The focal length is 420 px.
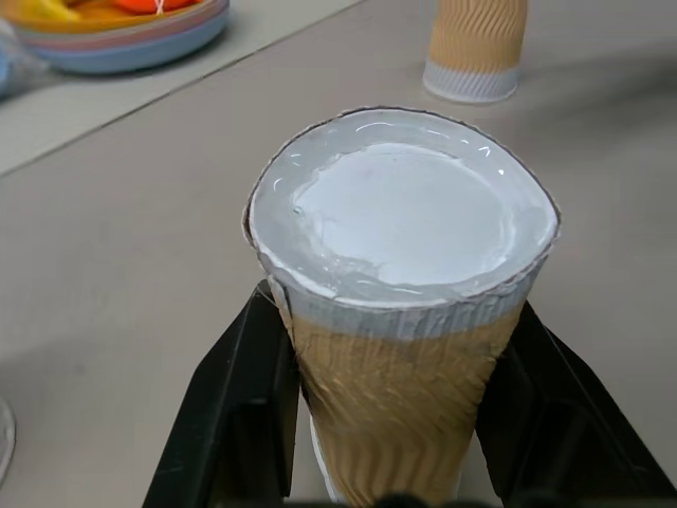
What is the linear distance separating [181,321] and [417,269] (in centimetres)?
13.0

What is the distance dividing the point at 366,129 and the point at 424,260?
31mm

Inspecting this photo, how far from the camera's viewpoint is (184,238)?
199mm

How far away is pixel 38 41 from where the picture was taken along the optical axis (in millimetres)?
307

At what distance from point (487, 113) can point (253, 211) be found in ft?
0.795

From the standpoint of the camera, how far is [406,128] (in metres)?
0.079

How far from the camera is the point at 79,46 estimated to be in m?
0.306

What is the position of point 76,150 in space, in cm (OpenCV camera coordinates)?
(-16.5, -6.7, 26.3)

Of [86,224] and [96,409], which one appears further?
[86,224]

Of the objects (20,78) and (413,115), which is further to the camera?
(20,78)

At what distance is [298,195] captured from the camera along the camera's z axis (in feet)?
0.236

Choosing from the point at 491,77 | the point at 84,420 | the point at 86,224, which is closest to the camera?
the point at 84,420

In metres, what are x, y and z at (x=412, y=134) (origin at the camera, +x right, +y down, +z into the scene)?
(0.014, -0.023, 0.079)

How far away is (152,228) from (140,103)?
0.147 m

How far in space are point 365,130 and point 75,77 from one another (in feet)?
1.193

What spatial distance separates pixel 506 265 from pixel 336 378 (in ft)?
0.098

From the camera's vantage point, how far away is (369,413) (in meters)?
0.064

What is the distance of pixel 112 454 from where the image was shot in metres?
0.130

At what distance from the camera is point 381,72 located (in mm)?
318

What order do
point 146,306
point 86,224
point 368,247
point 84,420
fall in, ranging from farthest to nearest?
point 86,224 → point 146,306 → point 84,420 → point 368,247

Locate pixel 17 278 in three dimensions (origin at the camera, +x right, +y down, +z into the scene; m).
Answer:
(-0.145, 0.010, 0.187)

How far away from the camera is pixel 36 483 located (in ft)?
0.417

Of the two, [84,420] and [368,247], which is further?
[84,420]
